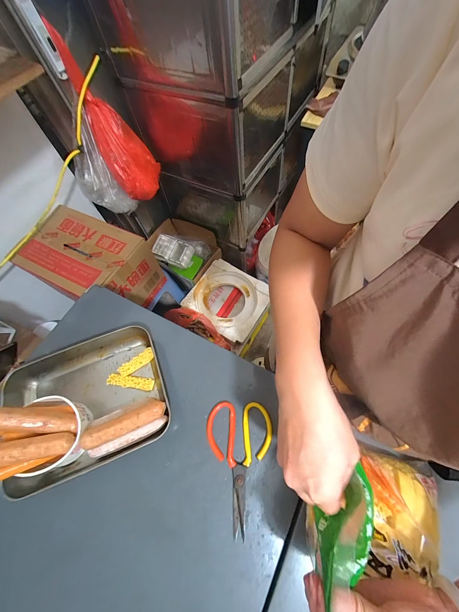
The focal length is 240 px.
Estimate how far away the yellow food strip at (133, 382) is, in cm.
43.2
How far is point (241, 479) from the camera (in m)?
0.367
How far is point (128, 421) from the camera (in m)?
0.355
